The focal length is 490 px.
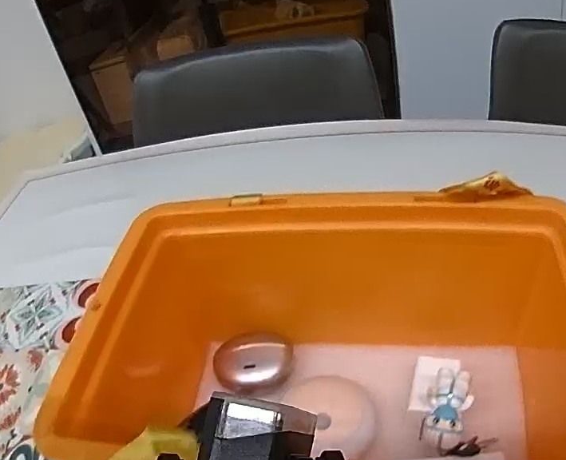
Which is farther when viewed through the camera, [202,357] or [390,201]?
[202,357]

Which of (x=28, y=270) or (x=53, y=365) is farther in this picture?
(x=28, y=270)

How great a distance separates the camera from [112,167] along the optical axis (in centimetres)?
73.4

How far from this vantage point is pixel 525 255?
29.4 centimetres

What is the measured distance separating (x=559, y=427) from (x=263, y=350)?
216 mm

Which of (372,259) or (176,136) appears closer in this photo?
(372,259)

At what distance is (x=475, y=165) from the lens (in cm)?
57.4

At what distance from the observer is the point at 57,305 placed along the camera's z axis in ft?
1.663

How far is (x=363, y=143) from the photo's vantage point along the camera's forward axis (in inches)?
25.50

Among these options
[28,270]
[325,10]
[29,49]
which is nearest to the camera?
[28,270]

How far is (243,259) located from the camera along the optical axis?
34.0 cm

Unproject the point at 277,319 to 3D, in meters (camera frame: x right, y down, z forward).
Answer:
(-0.004, 0.069, 0.375)

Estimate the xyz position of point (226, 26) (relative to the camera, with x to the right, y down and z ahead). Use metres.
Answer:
(-0.136, -0.540, 1.213)

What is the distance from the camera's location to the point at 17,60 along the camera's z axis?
5.004ft

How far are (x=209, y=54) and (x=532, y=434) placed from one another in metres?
0.665

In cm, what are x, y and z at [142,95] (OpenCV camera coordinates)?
(-21.5, -22.0, 74.0)

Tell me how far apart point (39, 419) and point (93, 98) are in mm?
1282

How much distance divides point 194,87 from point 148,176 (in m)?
0.160

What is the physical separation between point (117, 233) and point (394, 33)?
2.480 ft

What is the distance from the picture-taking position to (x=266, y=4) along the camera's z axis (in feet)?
4.365

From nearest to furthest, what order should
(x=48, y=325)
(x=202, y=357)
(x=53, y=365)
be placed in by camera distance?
(x=202, y=357) < (x=53, y=365) < (x=48, y=325)

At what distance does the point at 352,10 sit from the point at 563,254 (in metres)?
1.072

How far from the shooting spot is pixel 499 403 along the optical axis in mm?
318
